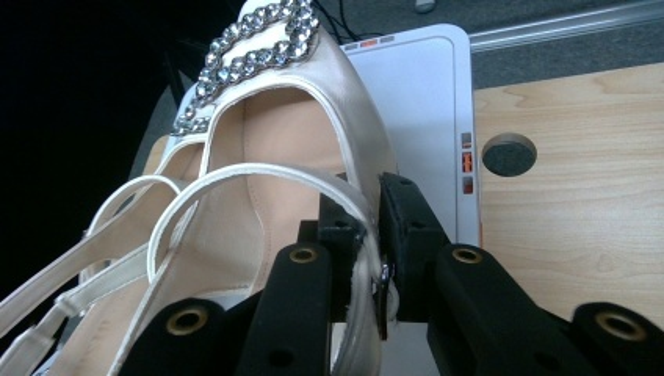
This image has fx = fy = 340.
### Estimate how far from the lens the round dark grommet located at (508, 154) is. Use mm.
343 mm

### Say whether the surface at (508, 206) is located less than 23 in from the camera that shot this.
yes

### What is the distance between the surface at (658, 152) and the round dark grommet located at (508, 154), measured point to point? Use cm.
11.5 cm

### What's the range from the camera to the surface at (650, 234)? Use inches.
10.7 in

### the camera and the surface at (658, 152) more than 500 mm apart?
no

